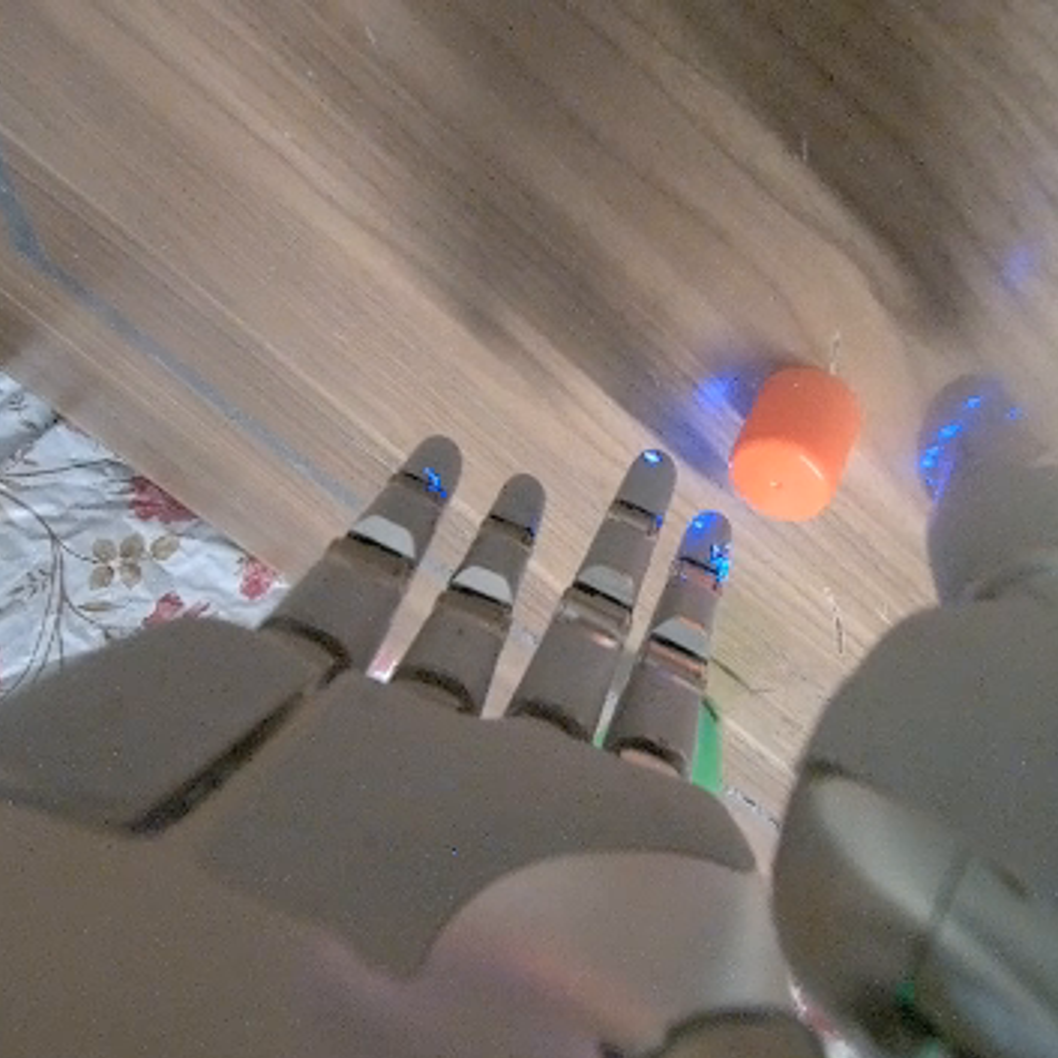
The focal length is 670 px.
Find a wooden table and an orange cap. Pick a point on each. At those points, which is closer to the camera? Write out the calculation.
Wooden table: at (397, 211), depth ≈ 19.0 cm
Orange cap: at (789, 439), depth ≈ 15.1 cm
Depths: 15.1 < 19.0
Answer: orange cap
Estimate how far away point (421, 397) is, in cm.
25.6
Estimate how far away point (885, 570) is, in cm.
20.2
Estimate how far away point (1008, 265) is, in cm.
12.4
